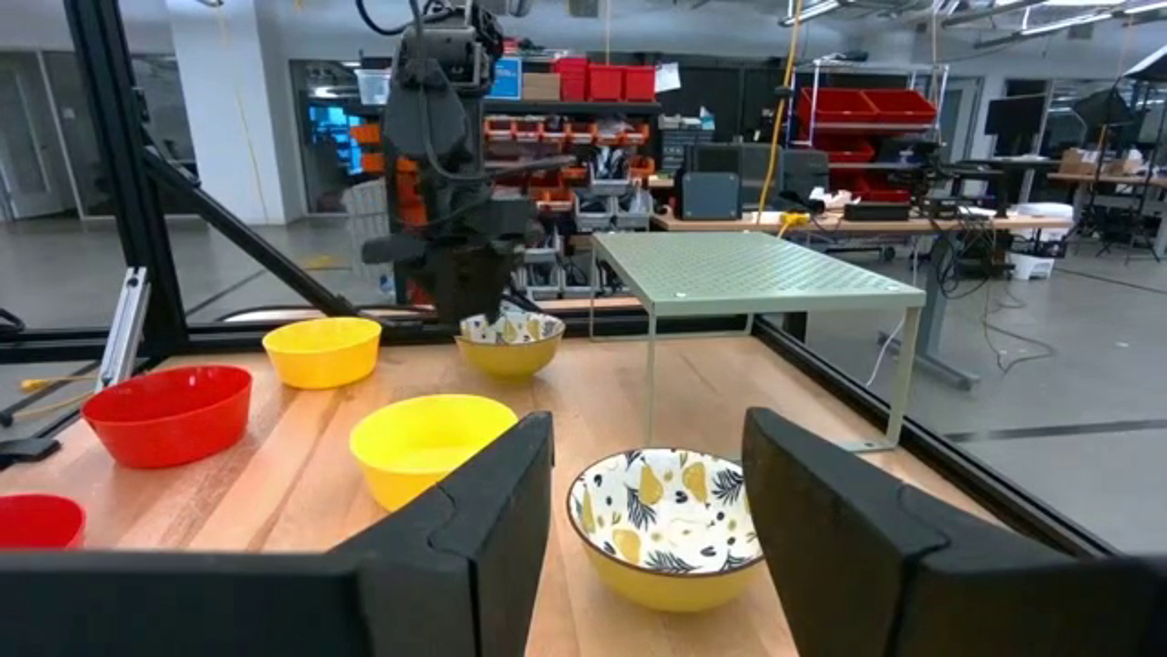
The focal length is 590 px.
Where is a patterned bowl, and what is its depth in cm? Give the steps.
Location: (666, 521)
Opposite edges: (644, 450), (685, 613)
Span in the image = √((685 − 644)² + (613 − 450)²) = 168 px
True span ≈ 9.9 cm
Distance from the camera = focal length × true span ÷ span in the image = 590 × 9.9 ÷ 168 = 34.8 cm
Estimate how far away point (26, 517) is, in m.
0.338
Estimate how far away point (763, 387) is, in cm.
62.3
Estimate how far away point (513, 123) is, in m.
2.201
